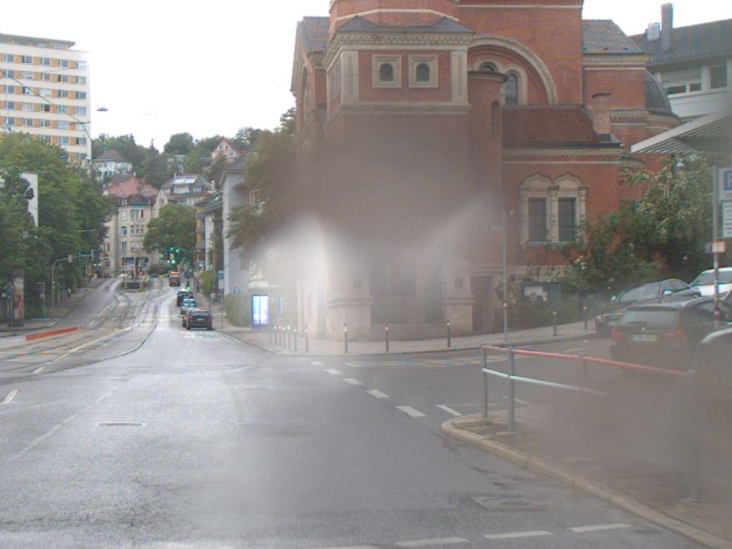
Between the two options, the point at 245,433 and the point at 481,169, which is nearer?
the point at 245,433

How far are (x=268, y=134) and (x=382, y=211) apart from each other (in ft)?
74.4

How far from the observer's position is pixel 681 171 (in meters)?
51.0

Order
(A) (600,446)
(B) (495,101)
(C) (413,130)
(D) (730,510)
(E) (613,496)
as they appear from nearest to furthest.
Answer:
(D) (730,510) → (E) (613,496) → (A) (600,446) → (C) (413,130) → (B) (495,101)

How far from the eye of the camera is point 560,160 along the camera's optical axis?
50.7 m

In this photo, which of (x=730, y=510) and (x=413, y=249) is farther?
(x=413, y=249)

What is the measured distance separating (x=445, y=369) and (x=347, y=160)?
66.1 feet

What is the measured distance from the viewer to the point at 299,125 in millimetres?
59959

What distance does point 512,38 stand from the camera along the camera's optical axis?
54781 mm

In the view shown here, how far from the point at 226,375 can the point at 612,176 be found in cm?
2890

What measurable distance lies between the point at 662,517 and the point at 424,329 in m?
35.6

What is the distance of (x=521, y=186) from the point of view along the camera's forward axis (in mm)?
50297

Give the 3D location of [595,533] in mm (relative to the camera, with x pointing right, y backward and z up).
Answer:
(1562, -8800, -1686)

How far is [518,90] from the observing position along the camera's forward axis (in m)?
55.1

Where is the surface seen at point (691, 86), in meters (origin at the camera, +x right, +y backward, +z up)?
(20.34, -82.18, 11.23)

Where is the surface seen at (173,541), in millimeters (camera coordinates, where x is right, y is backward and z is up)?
(-1278, -8327, -1690)

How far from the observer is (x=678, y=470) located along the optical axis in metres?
11.3

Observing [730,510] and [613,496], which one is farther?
[613,496]

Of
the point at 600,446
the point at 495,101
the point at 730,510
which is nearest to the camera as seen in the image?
the point at 730,510

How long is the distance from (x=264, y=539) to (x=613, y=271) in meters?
40.2

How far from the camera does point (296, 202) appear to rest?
67.3 m

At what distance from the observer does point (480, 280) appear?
4979 centimetres

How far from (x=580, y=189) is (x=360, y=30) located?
37.1 feet
